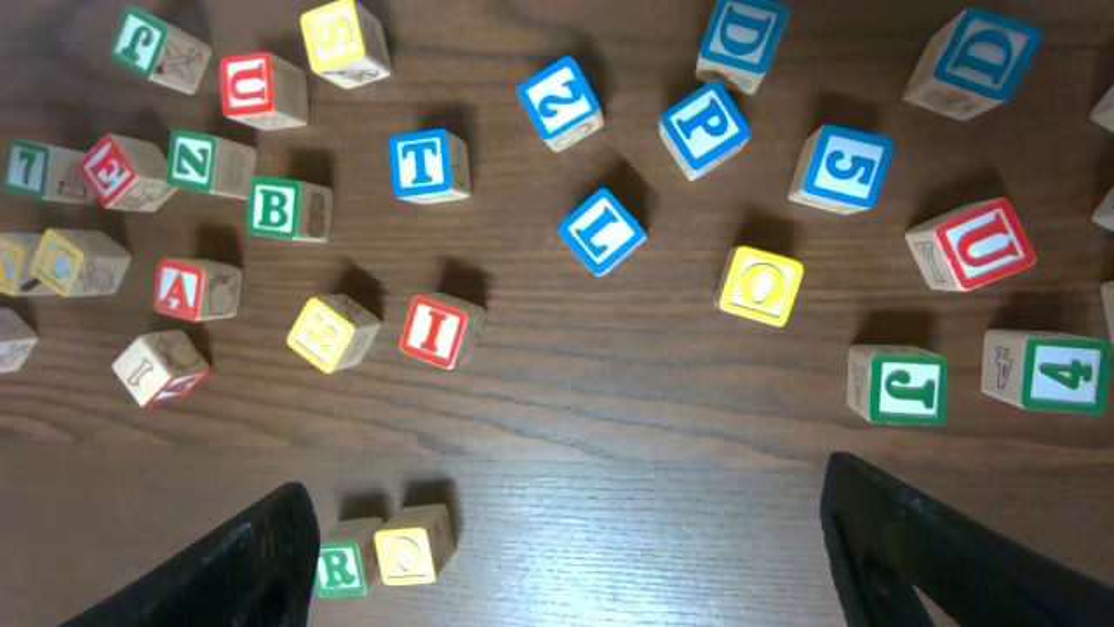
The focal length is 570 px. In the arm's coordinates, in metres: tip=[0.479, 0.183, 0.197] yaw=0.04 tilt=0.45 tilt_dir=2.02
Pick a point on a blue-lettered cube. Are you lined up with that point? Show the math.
Blue-lettered cube: pixel (554, 94)
Going straight down, the gripper lands at: (625, 370)
Gap right in the picture ≈ -0.032 m
Gap up in the picture ≈ 0.130 m
Picture right, in the arm's axes = (cos(yaw), sin(yaw)) = (cos(0.04), sin(0.04)) = (0.999, 0.040)
Picture up, in the arm's axes = (-sin(yaw), cos(yaw)) = (-0.040, 0.999)
Move = gap right · picture right + gap up · picture up = -0.032 · (0.999, 0.040) + 0.130 · (-0.040, 0.999) = (-0.037, 0.129) m
Goal = tip + move = (0.479, 0.183) + (-0.037, 0.129) = (0.442, 0.312) m
Distance to move = √((-0.037)² + 0.129²) = 0.134 m
Lined up (within 0.02 m)? 0.134 ≥ 0.02, so no
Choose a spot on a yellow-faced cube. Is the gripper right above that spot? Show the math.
Yellow-faced cube: pixel (759, 284)
Going straight down, the gripper lands at: (625, 370)
Gap right in the picture ≈ 0.060 m
Gap up in the picture ≈ 0.043 m
Picture right, in the arm's axes = (cos(yaw), sin(yaw)) = (cos(0.04), sin(0.04)) = (0.999, 0.040)
Picture up, in the arm's axes = (-sin(yaw), cos(yaw)) = (-0.040, 0.999)
Move = gap right · picture right + gap up · picture up = 0.060 · (0.999, 0.040) + 0.043 · (-0.040, 0.999) = (0.058, 0.045) m
Goal = tip + move = (0.479, 0.183) + (0.058, 0.045) = (0.537, 0.228) m
Distance to move = √(0.058² + 0.045²) = 0.073 m
Lined up (within 0.02 m)? 0.073 ≥ 0.02, so no
